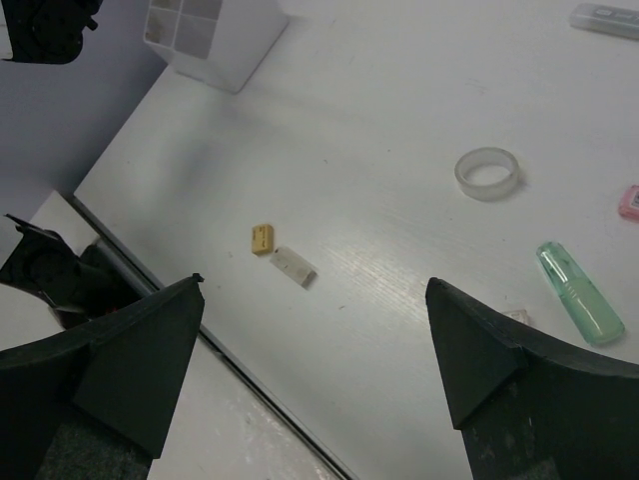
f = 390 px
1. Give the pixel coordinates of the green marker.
x=579, y=292
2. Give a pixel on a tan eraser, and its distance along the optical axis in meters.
x=263, y=239, 0.45 metres
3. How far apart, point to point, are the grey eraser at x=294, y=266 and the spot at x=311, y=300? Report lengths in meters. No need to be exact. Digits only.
0.04
